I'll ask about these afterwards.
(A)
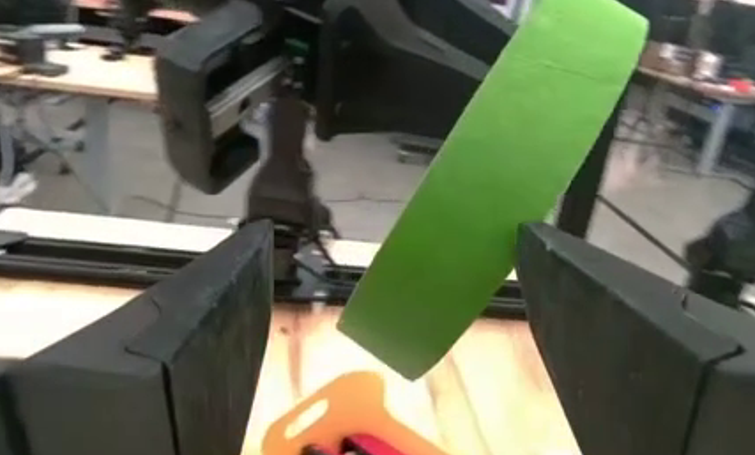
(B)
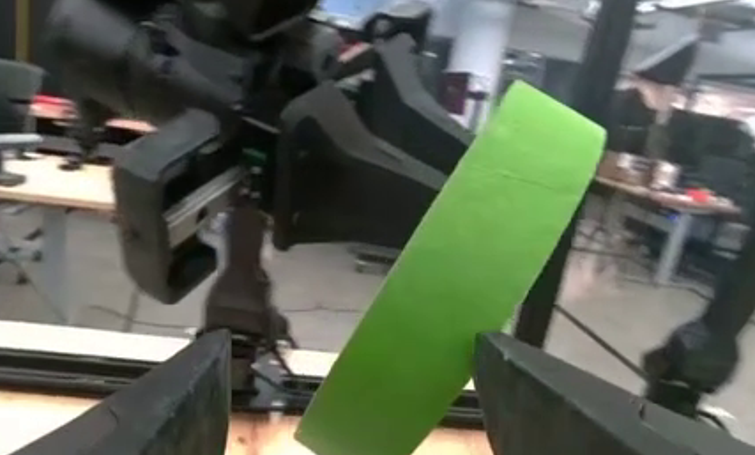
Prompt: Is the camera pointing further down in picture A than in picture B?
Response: yes

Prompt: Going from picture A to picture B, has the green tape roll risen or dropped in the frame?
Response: dropped

